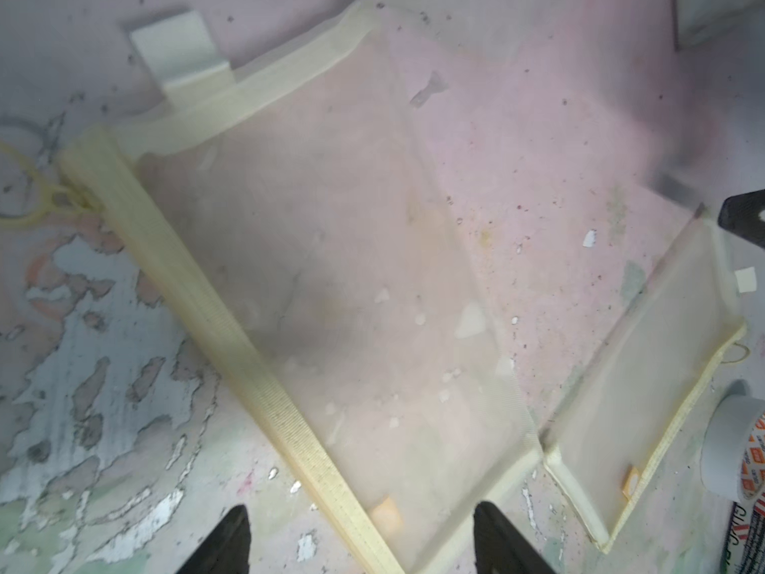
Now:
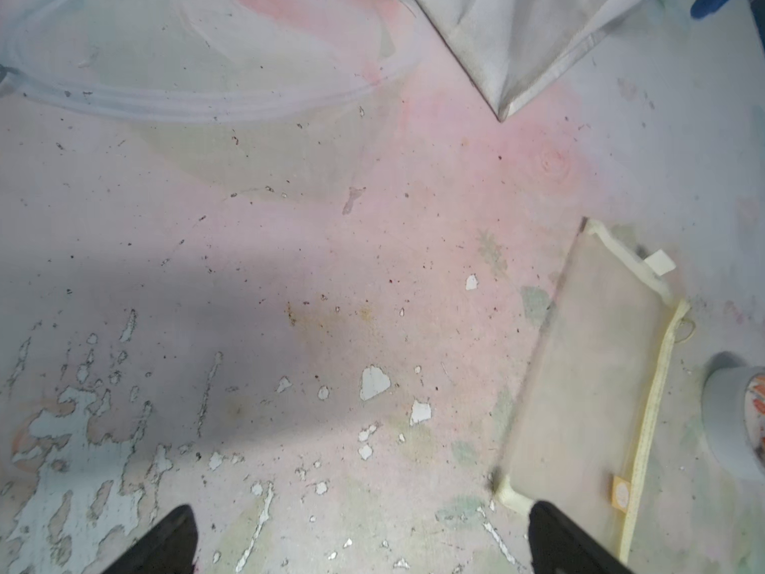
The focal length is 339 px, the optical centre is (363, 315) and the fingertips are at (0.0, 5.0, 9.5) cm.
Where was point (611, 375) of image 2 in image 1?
[662, 377]
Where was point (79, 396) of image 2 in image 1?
[132, 231]
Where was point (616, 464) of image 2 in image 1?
[637, 458]
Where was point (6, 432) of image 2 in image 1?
[18, 253]
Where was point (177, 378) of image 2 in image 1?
[264, 248]
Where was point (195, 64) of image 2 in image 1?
out of view
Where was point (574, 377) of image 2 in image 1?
[636, 370]
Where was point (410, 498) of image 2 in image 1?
[470, 452]
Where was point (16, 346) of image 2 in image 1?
[43, 121]
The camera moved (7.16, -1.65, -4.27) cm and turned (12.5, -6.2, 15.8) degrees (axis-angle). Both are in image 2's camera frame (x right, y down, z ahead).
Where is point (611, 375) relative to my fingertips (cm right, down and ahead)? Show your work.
In image 1: (662, 377)
Lens distortion: small
With the camera's turn undone = (662, 377) rotated by (-12.5, 6.2, -15.8) degrees = (767, 363)
Parallax in x = 767 − 611 = 156 px
Pixels from centre = 767 − 363 = 404 px
Depth = (focal length × move right − pixels from centre × move ahead) / parallax = (339 × 7.16 − 404 × (-4.27)) / 156 = (2427.24 − (-1725.08)) / 156 = 4152.32 / 156 = 26.6 cm
Right of the camera ≈ 19.6 cm
Down from the camera ≈ 4.4 cm
From the fingertips = (right, down, depth) − fingertips = (19.6, 4.4, 26.6) − (0.0, 5.0, 9.5) = (19.6, -0.6, 17.1) cm
Would the fingertips close on that exact spot? no
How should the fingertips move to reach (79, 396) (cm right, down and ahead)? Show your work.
In image 1: (132, 231)
Lens distortion: small
With the camera's turn undone = (132, 231) rotated by (-12.5, 6.2, -15.8) degrees = (181, 364)
Parallax in x = 181 − 79 = 102 px
Pixels from centre = 181 − 363 = -182 px
Depth = (focal length × move right − pixels from centre × move ahead) / parallax = (339 × 7.16 − (-182) × (-4.27)) / 102 = (2427.24 − 777.14) / 102 = 1650.1 / 102 = 16.2 cm
Right of the camera ≈ -13.5 cm
Down from the camera ≈ 3.5 cm
From the fingertips = (right, down, depth) − fingertips = (-13.5, 3.5, 16.2) − (0.0, 5.0, 9.5) = (-13.5, -1.5, 6.7) cm
Would the fingertips close on that exact spot? no
